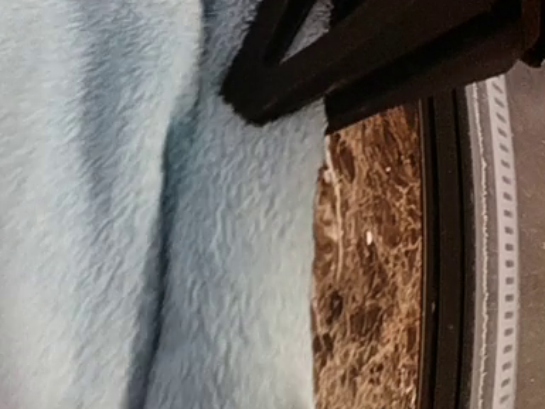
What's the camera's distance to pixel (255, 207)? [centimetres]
11.0 cm.
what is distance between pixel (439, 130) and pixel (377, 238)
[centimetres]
8.5 cm.
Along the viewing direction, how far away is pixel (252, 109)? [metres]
0.115 m.
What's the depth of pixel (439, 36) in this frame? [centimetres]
11.5 cm.
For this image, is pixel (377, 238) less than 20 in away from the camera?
Yes.
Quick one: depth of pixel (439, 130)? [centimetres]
24.6 cm.
